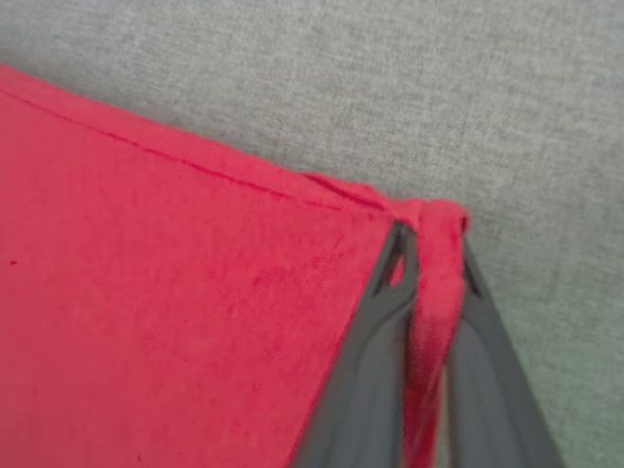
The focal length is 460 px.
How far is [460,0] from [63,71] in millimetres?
138

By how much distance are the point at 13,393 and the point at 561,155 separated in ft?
0.585

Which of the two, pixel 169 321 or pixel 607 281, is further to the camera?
pixel 169 321

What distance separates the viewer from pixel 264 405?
131 mm

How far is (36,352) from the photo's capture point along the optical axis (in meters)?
0.162

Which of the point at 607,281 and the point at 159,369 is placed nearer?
the point at 607,281

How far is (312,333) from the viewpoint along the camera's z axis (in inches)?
5.00

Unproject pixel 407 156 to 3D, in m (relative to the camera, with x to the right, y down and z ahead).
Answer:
(0.028, -0.023, 0.131)

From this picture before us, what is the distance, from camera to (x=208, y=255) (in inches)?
5.57

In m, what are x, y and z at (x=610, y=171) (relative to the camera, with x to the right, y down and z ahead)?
(0.081, -0.017, 0.112)

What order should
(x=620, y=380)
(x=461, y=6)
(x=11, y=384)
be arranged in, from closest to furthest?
(x=620, y=380), (x=461, y=6), (x=11, y=384)

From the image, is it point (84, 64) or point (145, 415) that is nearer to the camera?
point (145, 415)

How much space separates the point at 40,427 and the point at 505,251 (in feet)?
0.477

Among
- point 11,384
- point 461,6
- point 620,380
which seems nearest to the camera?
point 620,380

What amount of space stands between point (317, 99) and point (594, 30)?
86 mm

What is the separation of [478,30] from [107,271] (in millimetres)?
133

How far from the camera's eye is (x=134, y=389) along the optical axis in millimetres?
147

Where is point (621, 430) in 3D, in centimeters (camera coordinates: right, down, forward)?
(7.8, 5.1, 10.6)

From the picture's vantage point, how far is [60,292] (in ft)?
0.526

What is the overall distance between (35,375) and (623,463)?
169 millimetres

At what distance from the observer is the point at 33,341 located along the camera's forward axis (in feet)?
0.534

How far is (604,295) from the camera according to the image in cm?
11.0

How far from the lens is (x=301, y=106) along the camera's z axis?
0.144 metres
